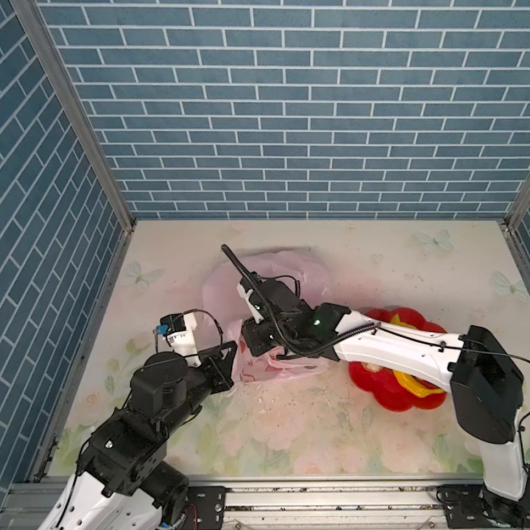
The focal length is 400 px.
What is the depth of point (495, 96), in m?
0.968
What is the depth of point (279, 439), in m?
0.836
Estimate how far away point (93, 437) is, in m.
0.529
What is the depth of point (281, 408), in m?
0.876
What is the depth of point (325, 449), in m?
0.823
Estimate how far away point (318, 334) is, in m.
0.624
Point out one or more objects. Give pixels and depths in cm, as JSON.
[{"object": "aluminium base rail", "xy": [390, 515], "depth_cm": 75.1}]
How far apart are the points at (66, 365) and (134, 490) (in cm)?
56.4
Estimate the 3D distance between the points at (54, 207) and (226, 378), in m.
0.607
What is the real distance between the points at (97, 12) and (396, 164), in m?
0.771
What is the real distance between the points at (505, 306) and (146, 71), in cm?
104.9
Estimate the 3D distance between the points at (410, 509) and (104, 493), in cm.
55.9
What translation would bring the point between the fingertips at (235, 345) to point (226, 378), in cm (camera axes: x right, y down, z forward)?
0.3, 2.9, -10.4
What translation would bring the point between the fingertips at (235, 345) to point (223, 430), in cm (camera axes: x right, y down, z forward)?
-4.5, 20.2, 11.0
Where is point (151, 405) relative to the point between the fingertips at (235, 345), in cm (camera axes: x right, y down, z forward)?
-6.8, 2.6, -22.4
